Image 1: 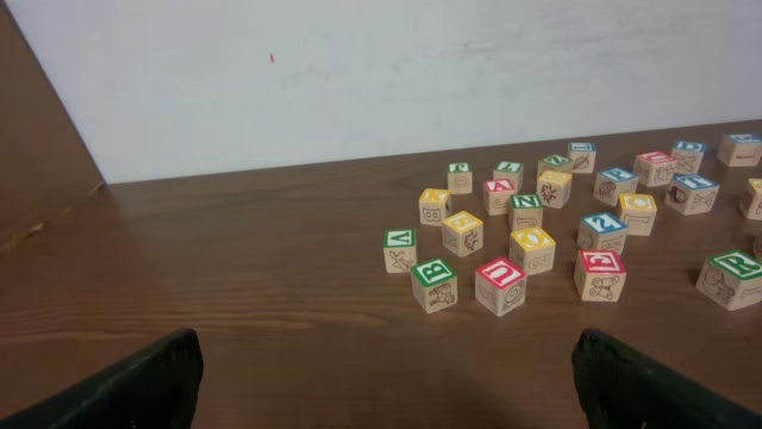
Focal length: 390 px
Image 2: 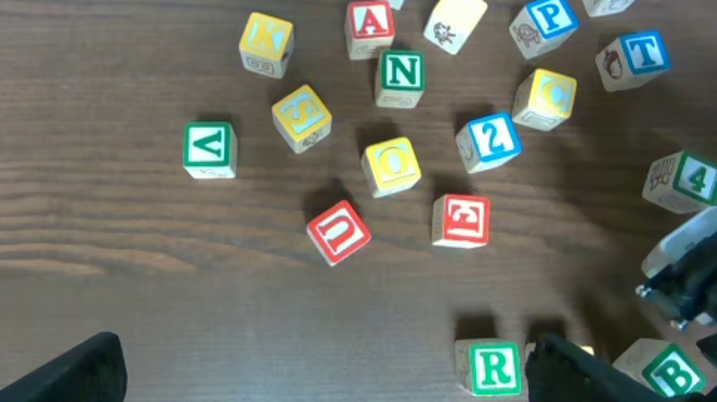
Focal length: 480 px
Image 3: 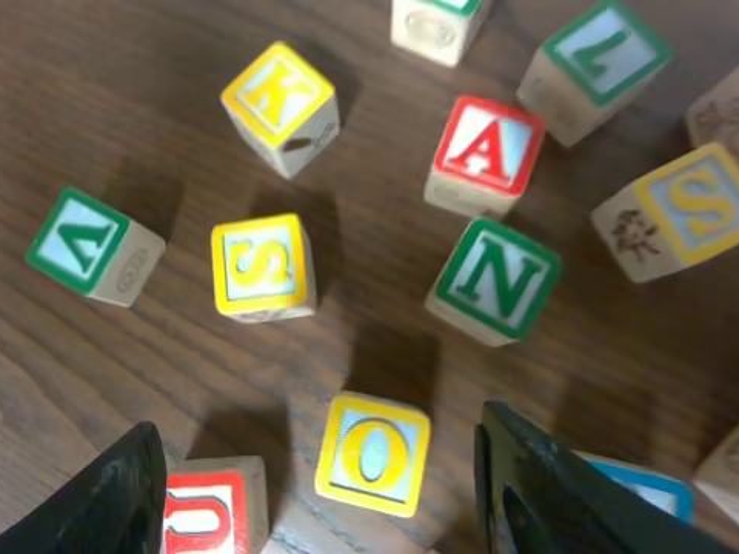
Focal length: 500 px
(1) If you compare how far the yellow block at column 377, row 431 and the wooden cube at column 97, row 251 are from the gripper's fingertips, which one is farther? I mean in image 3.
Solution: The wooden cube
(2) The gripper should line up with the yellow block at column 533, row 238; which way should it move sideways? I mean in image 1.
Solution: Right
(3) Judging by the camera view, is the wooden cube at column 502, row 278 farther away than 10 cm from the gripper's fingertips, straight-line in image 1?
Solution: Yes
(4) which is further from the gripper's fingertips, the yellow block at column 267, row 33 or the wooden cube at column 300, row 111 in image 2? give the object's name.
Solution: The yellow block
